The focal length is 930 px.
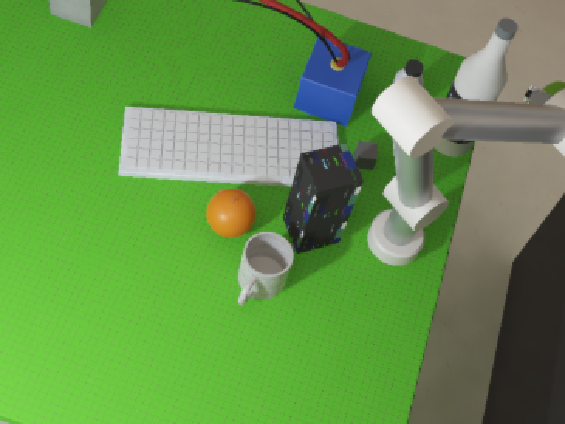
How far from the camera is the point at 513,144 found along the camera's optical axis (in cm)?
243.4

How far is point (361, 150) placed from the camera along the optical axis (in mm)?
1535

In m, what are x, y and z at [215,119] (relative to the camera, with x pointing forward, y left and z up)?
(1.544, 0.111, 0.154)

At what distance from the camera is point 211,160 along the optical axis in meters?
1.504

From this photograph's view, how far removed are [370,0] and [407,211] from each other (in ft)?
4.632

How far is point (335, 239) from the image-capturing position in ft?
4.790

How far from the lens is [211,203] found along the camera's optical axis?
4.662 feet

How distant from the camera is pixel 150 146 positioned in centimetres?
150.4

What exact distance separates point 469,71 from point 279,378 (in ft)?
1.805

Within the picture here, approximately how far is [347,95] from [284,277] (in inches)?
13.46

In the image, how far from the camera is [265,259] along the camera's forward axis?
4.735 feet

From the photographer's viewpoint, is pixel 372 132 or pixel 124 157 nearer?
pixel 124 157

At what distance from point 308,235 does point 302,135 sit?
0.215 metres

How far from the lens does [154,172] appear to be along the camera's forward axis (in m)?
1.481

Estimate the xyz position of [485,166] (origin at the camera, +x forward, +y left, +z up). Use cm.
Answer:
(238.7, -52.4, 11.8)
